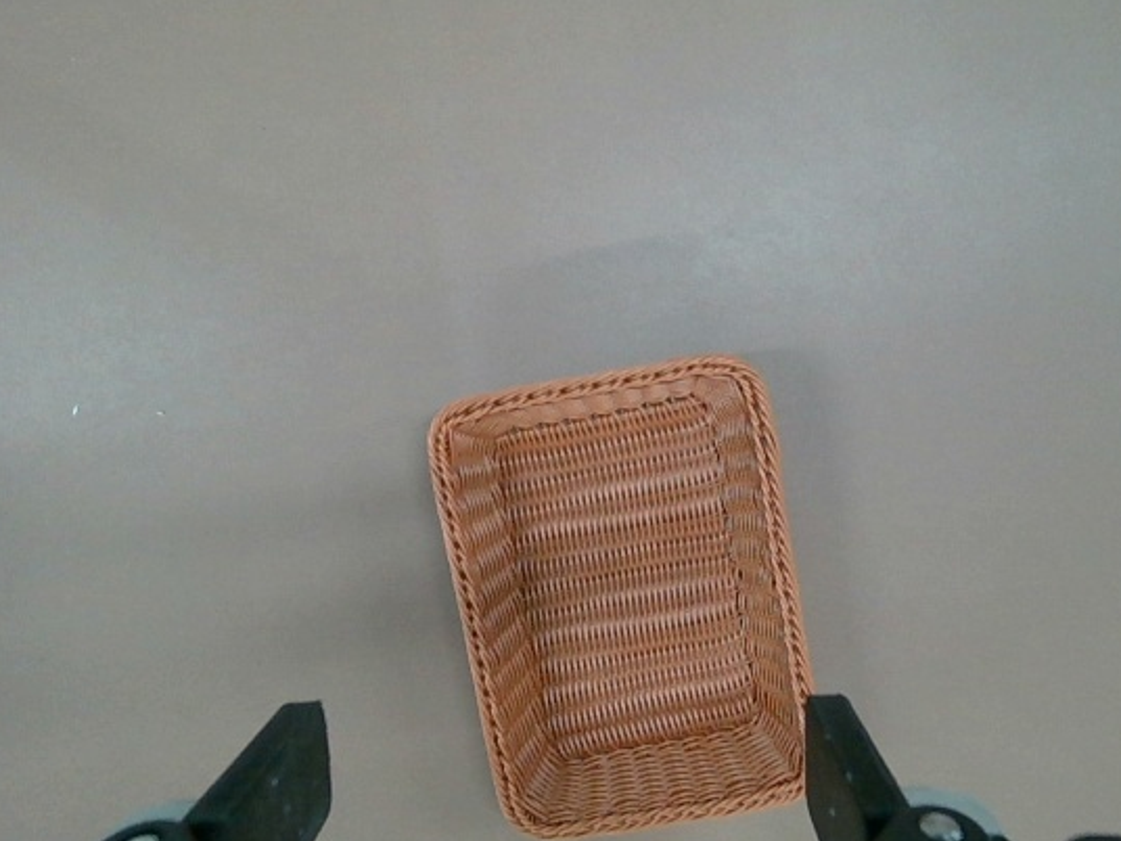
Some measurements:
**the basket, width
I need it in mm.**
About 239 mm.

